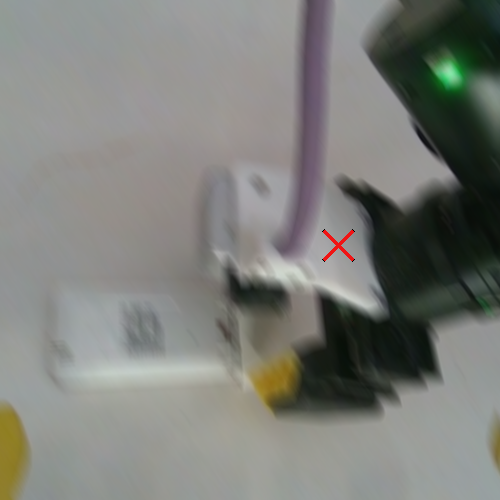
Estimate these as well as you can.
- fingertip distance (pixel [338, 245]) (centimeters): 11.3
